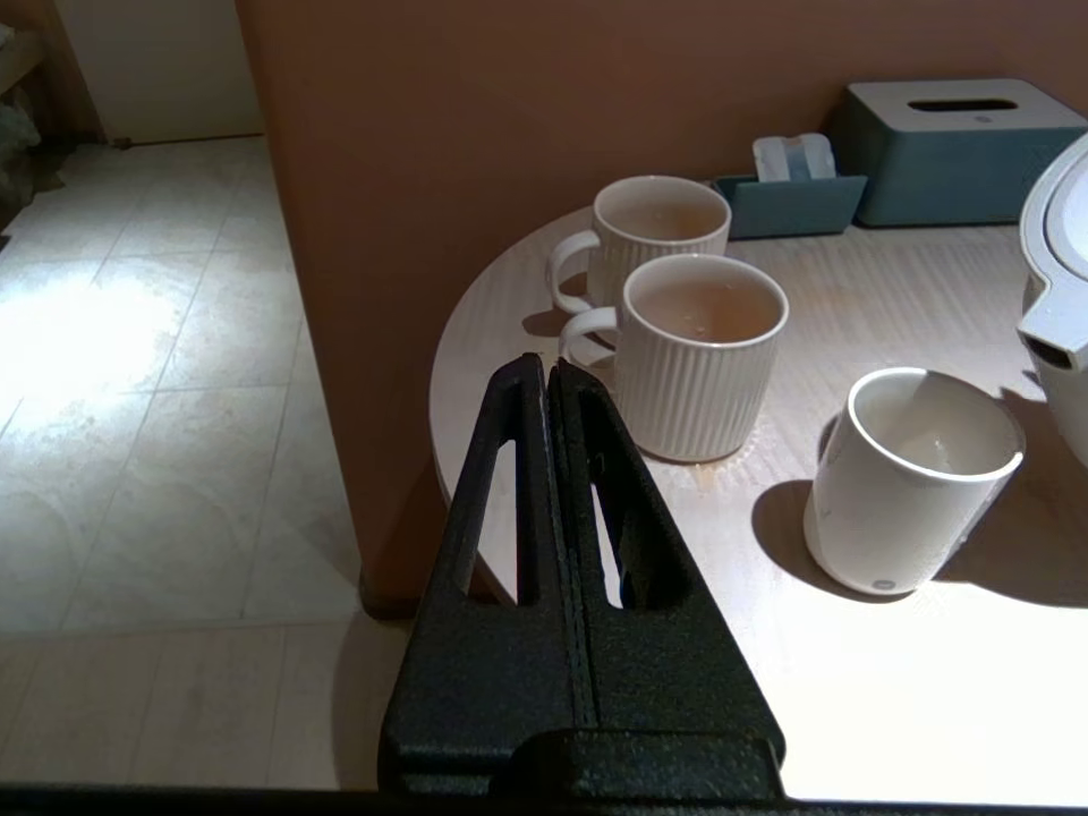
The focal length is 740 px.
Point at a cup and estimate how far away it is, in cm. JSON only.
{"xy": [878, 525], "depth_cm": 34.9}
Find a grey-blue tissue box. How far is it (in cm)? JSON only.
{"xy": [954, 143], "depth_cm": 60.8}
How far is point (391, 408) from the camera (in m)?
0.943
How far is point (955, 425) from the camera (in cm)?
36.7
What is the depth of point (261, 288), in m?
1.901
